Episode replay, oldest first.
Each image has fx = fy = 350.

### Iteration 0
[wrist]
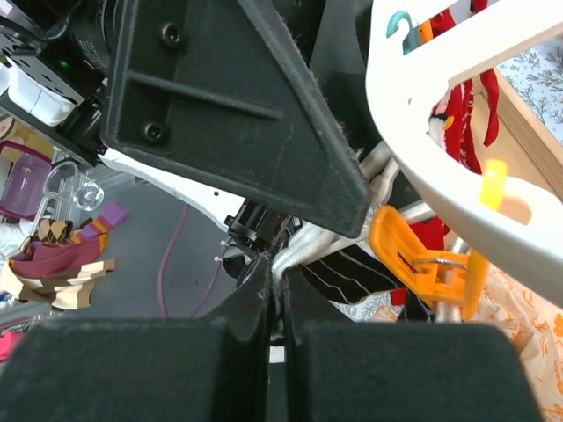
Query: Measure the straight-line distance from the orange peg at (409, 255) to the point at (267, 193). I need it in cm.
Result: approx. 5.4 cm

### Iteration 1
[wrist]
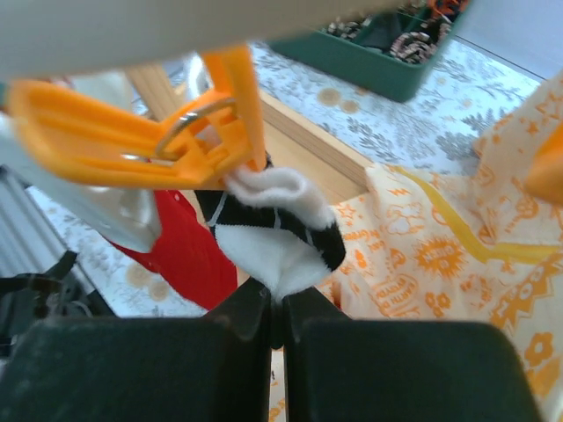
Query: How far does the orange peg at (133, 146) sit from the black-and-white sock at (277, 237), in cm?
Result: approx. 4.9 cm
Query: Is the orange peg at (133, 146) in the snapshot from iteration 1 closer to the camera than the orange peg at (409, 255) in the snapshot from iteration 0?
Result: yes
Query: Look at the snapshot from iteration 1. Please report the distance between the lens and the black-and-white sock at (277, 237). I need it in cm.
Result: approx. 10.9 cm

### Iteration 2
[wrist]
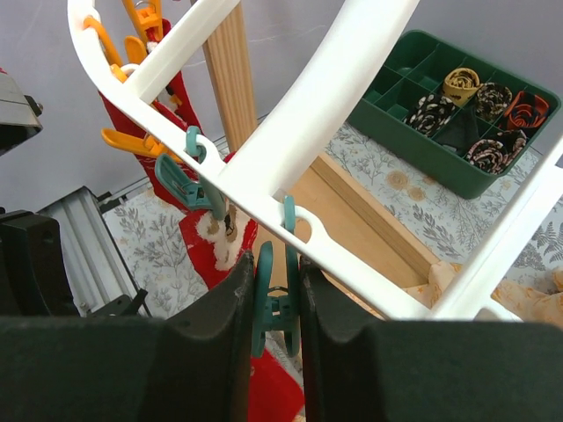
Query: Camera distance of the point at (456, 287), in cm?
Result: approx. 9.4 cm
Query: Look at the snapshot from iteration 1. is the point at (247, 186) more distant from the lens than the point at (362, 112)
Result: no
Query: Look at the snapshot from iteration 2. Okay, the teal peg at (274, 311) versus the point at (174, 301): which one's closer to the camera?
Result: the teal peg at (274, 311)

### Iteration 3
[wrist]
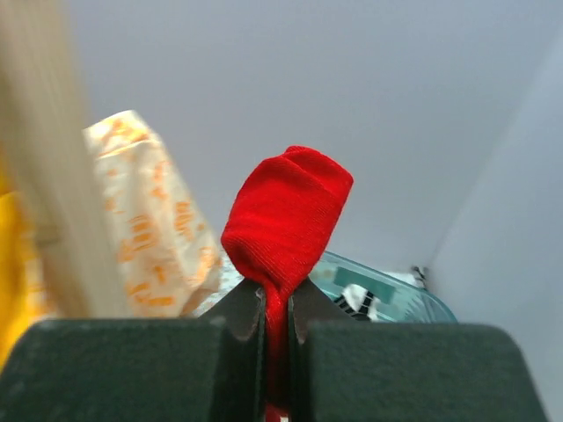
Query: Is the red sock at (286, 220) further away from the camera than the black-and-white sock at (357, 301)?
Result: no
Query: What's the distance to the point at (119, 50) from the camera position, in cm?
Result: approx. 55.9 cm
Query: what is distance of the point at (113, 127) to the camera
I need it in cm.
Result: approx. 27.8 cm
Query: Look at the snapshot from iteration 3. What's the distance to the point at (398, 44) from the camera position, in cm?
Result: approx. 54.3 cm
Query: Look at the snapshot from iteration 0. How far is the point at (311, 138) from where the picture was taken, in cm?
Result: approx. 8.6 cm
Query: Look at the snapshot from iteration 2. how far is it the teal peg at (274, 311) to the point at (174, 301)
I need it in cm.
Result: approx. 43.4 cm
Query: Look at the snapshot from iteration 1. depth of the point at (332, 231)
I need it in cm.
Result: approx. 10.0 cm
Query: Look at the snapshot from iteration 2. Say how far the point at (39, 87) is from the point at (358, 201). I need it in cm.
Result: approx. 48.0 cm
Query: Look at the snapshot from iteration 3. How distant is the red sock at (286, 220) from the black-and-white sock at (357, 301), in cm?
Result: approx. 64.2 cm
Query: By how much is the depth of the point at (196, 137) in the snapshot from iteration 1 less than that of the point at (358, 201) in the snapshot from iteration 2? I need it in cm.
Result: 46.2 cm
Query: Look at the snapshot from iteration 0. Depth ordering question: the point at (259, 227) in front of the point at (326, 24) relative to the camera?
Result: no
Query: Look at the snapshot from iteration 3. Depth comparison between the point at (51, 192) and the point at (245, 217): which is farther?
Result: the point at (51, 192)
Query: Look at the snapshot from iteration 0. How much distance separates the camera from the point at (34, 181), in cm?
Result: approx. 220.0 cm
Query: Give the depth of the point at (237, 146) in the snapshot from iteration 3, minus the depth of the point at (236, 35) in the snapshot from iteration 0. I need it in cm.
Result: 56.9 cm
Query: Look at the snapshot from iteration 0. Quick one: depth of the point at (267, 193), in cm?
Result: approx. 9.3 cm
